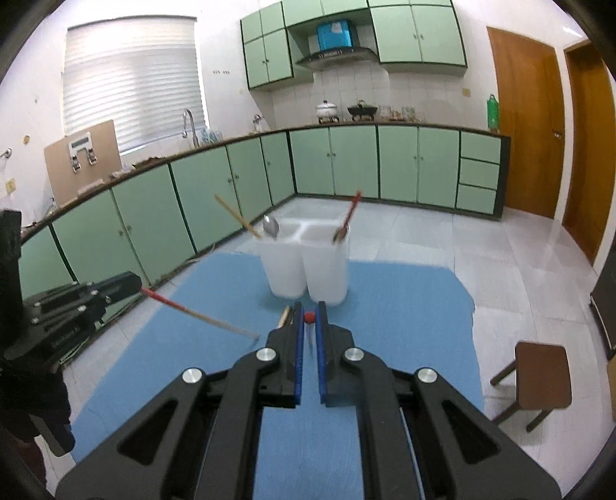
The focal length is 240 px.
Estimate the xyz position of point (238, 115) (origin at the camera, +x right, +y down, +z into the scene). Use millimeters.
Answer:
(-774, -1506, 2224)

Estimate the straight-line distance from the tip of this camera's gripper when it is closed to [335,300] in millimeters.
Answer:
267

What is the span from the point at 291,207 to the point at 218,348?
2047 millimetres

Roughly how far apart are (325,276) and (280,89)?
9.793 ft

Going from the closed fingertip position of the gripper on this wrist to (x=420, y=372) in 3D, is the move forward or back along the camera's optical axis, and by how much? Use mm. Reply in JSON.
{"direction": "back", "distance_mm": 66}

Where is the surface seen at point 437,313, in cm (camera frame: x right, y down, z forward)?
(21.1, 10.2, 33.7)

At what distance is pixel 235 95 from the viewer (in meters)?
2.090

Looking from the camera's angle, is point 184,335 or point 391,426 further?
point 184,335

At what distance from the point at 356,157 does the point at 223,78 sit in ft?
5.485

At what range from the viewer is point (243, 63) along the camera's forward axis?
2015 millimetres

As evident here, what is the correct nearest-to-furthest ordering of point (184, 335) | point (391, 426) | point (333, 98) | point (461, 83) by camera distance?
point (391, 426) → point (184, 335) → point (461, 83) → point (333, 98)

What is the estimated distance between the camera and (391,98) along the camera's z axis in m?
1.948

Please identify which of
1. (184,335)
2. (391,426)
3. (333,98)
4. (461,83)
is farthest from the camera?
(333,98)

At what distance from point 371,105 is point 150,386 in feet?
8.855

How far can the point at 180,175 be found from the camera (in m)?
1.331

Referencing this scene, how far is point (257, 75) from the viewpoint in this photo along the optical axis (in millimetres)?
2061

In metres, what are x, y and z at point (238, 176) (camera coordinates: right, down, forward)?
(-0.550, -0.588, 1.729)

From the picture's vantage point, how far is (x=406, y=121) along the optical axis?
5.380 feet

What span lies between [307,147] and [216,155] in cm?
100.1

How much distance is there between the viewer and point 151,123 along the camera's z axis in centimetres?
144.2

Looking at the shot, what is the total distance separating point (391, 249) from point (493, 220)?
1.147m

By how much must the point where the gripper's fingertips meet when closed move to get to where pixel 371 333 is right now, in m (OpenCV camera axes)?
(0.092, 0.085, 0.200)

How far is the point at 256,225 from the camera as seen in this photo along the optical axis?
2000 millimetres

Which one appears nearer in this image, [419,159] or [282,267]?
[282,267]

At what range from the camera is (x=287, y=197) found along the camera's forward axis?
241.7cm

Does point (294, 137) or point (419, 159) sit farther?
point (294, 137)

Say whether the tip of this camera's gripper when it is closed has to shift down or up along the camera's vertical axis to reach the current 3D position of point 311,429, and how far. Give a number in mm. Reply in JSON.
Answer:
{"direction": "down", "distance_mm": 167}
